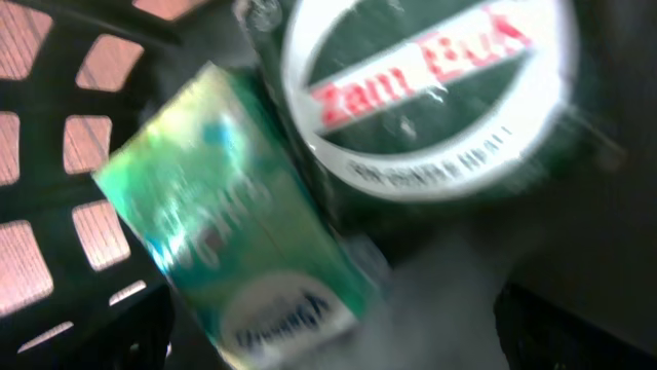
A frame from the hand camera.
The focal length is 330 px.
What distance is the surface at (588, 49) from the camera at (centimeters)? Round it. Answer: That's 7 cm.
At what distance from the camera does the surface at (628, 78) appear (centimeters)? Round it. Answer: 8 cm.
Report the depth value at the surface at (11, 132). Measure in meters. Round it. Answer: Estimated at 0.08 m.
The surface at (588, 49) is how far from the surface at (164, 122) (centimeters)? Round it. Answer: About 10 cm.
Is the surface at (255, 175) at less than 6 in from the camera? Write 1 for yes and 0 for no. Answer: 1
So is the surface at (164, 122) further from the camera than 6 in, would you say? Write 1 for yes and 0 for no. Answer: 0
